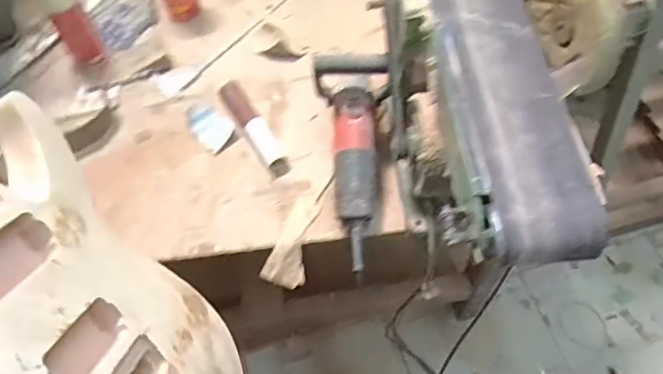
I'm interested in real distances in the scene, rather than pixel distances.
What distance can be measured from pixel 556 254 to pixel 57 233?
44.2 centimetres

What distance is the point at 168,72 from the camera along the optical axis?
38.67 inches

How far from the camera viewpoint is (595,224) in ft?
1.685

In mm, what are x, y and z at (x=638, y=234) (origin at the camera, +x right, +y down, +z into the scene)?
(847, 132, 1474)

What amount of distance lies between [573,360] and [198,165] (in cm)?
110.3

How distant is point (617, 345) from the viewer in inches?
54.81

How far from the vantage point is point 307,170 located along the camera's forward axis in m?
0.838

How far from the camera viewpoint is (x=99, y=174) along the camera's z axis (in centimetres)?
88.0

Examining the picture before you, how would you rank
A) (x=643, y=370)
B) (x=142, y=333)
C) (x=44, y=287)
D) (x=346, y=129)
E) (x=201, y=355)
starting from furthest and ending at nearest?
(x=643, y=370), (x=346, y=129), (x=201, y=355), (x=142, y=333), (x=44, y=287)

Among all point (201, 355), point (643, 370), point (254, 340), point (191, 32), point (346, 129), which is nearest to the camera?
point (201, 355)

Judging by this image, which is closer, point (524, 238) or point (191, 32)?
point (524, 238)

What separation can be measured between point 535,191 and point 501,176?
1.36 inches

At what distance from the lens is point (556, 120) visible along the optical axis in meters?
0.547

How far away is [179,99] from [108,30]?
0.246 meters

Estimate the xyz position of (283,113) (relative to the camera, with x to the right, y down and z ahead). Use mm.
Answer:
(-83, -128, 924)

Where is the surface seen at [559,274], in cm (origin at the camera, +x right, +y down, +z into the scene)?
(61.6, 23.7, 144.4)

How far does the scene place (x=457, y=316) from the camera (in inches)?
52.95

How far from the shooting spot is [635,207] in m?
1.575

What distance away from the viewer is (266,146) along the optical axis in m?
0.865

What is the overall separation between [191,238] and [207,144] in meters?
0.166

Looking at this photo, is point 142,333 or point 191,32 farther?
point 191,32

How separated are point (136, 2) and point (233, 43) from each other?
0.226 m
